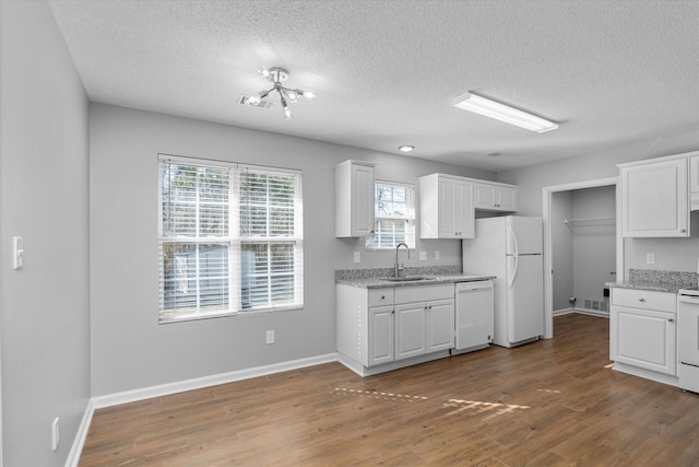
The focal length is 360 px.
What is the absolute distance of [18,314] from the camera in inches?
52.0

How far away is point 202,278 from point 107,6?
88.0 inches

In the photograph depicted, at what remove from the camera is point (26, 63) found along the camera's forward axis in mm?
1467

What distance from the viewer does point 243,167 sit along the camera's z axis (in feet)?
11.8

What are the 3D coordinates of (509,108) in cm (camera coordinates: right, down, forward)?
(137, -107, 305)

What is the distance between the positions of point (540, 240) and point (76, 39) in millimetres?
5257

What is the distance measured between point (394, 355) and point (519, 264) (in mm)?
2190

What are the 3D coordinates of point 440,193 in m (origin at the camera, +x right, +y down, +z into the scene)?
(1.19, -0.53, 4.63)

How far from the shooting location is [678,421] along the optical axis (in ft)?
8.68

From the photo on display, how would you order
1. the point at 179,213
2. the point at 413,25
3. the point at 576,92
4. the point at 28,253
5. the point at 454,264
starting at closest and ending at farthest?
1. the point at 28,253
2. the point at 413,25
3. the point at 576,92
4. the point at 179,213
5. the point at 454,264

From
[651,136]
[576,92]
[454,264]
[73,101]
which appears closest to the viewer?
[73,101]

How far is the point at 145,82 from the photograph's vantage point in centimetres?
260

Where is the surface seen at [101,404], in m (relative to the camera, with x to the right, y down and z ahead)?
(-2.01, 1.38, 2.88)

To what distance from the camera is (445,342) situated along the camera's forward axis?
413 centimetres

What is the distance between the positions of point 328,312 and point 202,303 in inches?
53.4

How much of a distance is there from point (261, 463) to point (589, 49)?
10.6ft

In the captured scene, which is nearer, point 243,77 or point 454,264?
point 243,77

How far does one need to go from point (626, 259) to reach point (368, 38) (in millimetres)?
4100

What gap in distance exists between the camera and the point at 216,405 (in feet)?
9.66

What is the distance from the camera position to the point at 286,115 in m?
2.53

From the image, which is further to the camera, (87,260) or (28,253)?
(87,260)

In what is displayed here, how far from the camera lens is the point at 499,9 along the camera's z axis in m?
1.80

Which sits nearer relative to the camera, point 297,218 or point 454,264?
point 297,218
